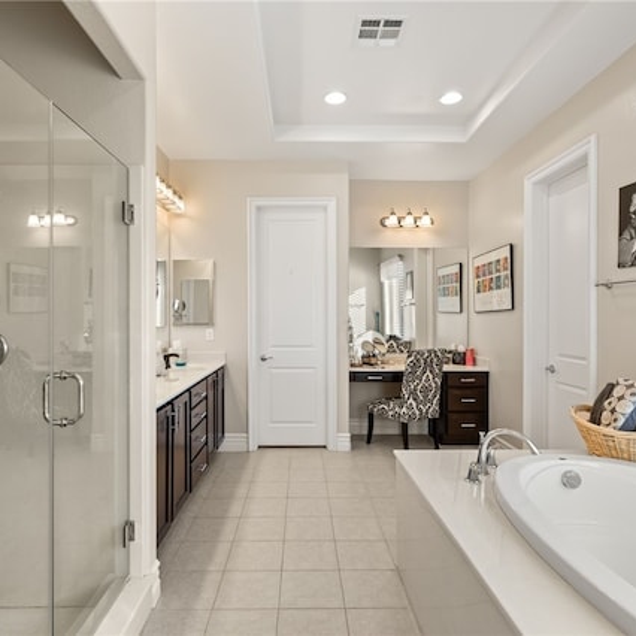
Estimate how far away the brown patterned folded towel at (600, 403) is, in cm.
204.1
